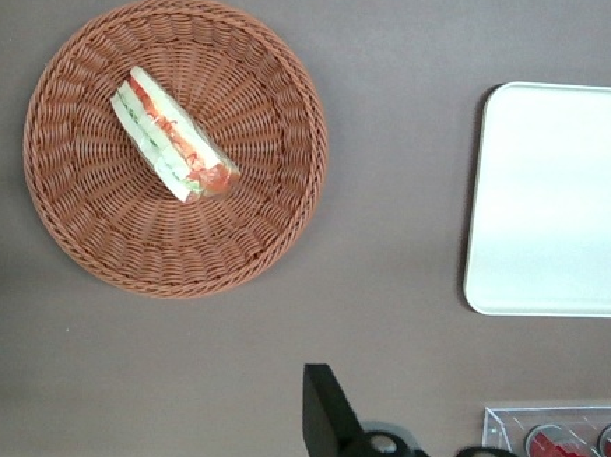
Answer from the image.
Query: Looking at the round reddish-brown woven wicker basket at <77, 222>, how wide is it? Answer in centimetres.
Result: ~29.2 cm.
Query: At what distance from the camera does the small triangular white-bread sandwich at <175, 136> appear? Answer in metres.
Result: ~0.472 m.
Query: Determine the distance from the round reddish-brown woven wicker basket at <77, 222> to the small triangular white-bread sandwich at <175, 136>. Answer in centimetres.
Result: ~15.5 cm.
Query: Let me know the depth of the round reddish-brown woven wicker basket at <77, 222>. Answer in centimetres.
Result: ~54.7 cm.
